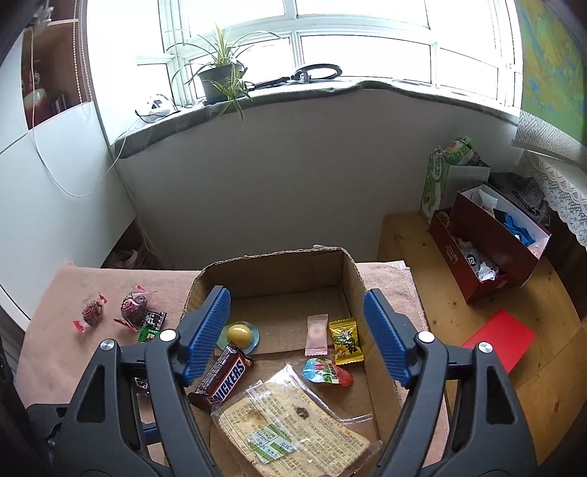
> Which one's further back, pixel 317,63 or pixel 254,53?
pixel 254,53
> how far away is pixel 293,381 from the camera in this shot
Round it. Spell it out.
six inches
> Please determine how far apart pixel 254,53 and pixel 335,171 are. Round it. Spell it out.
thirty-nine inches
> What's the as-the-crow-flies distance from pixel 317,63 to pixel 340,235? Round it. Spell it out.
thirty-two inches
